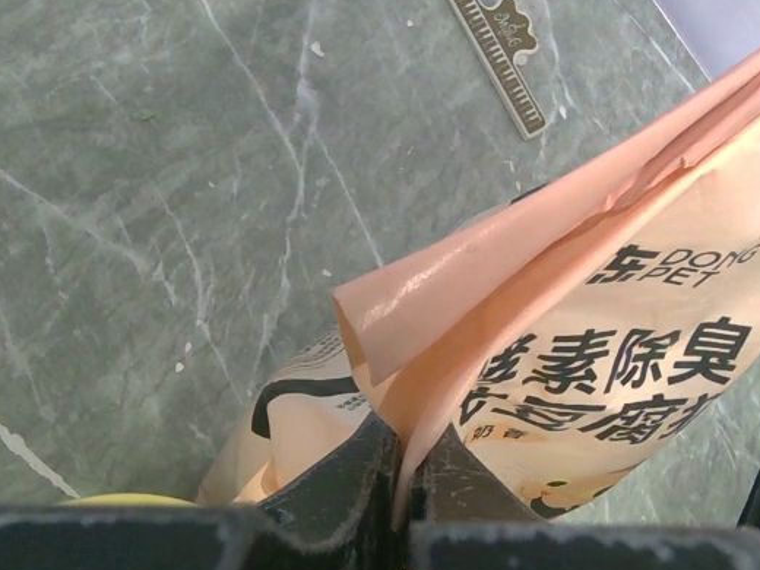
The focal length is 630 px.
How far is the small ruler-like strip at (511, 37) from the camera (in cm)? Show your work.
Actual size ≈ 4.5 cm
Opposite edges: (478, 56), (531, 27)
Size in the image = sqrt((531 - 478)^2 + (56 - 27)^2) = 60 px
Depth = focal length * actual size / size in the image = 630 * 4.5 / 60 = 47.2 cm
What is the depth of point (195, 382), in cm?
30.6
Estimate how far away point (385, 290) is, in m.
0.099
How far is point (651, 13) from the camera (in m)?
0.571
